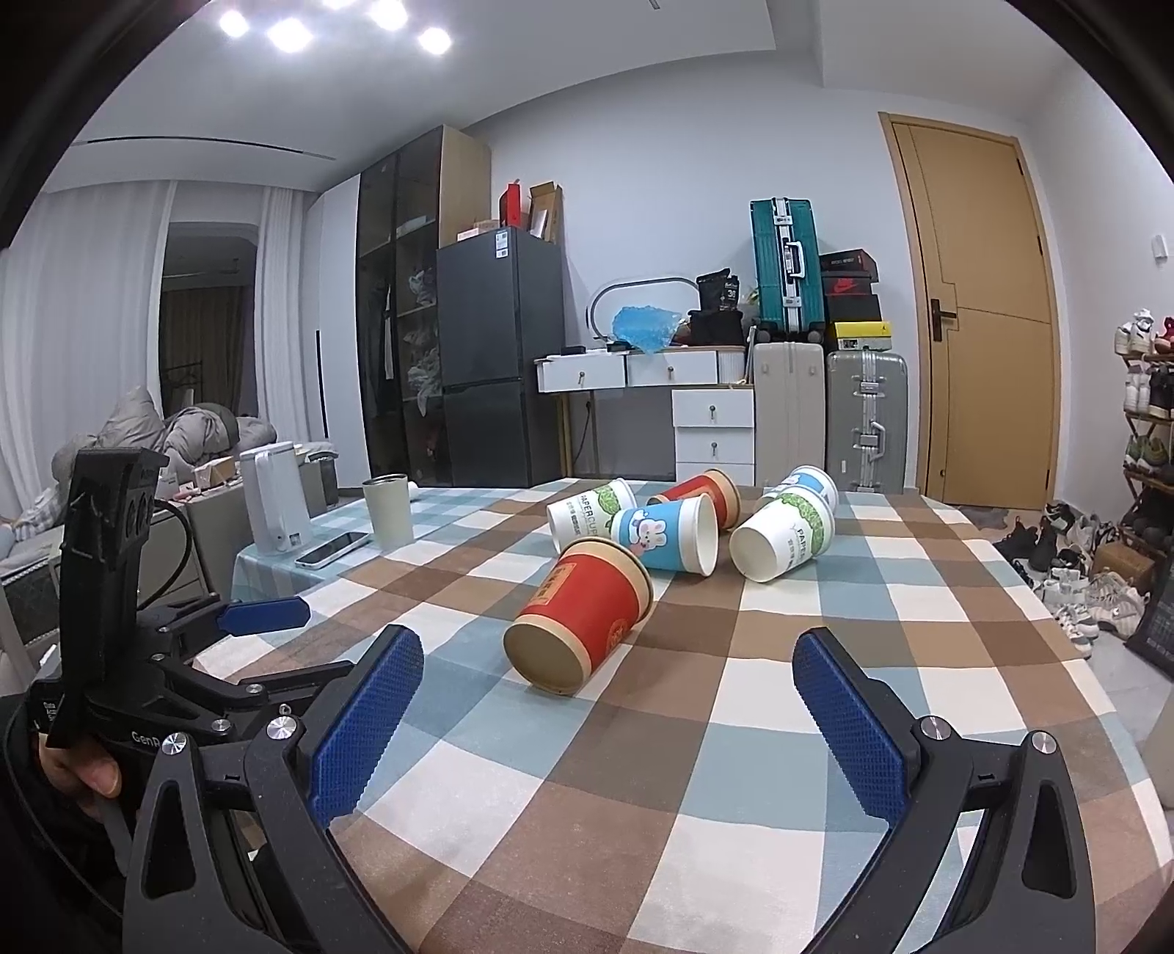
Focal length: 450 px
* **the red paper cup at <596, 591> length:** 10.8 cm
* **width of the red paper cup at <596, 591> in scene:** 6.0 cm
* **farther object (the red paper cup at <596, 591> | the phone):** the phone
